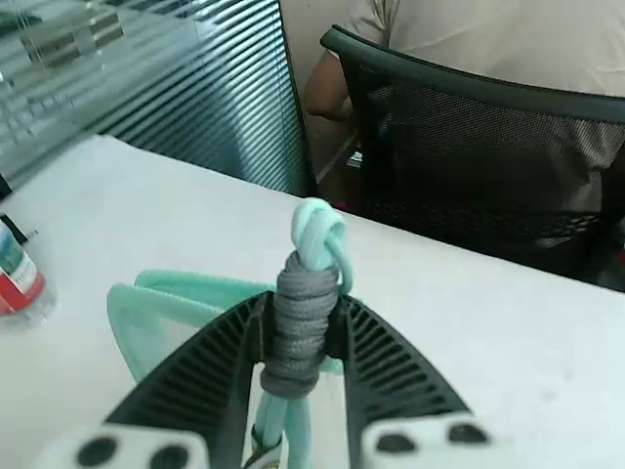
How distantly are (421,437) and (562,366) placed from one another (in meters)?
0.419

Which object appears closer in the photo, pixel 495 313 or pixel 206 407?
pixel 206 407

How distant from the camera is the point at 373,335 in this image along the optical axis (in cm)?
11.3

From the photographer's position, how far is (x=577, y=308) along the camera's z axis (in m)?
0.462

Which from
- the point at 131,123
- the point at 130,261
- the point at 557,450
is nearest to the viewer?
the point at 557,450

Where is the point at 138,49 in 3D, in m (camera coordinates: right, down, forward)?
(-0.305, -0.323, 0.807)

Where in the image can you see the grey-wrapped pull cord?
[314,230]

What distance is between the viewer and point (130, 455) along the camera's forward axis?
2.86 inches

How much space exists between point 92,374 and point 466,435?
0.473m

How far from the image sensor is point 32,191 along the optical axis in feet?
2.235

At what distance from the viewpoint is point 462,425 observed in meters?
0.080

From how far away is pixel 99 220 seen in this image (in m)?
0.625

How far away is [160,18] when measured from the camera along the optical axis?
0.830 m

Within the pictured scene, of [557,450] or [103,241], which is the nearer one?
[557,450]

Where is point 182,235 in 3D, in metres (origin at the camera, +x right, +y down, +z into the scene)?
(-0.166, 0.011, 0.589)

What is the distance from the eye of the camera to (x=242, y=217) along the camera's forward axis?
60.4 cm

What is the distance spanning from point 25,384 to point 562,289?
57.4cm

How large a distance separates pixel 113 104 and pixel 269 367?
0.790 metres
